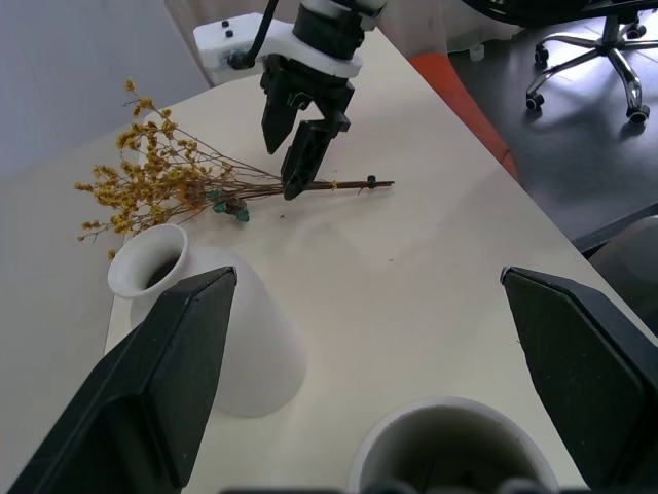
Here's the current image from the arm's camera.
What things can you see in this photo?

A robot arm with a black gripper, a bunch of dried flowers, a white vase, a round white container, a table and part of a wheeled chair.

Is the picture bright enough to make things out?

Yes, the lighting is soft and a bit muted, but the main objects are easy to make out.

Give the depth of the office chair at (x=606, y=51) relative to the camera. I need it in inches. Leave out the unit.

60.9

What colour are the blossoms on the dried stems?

Golden yellow

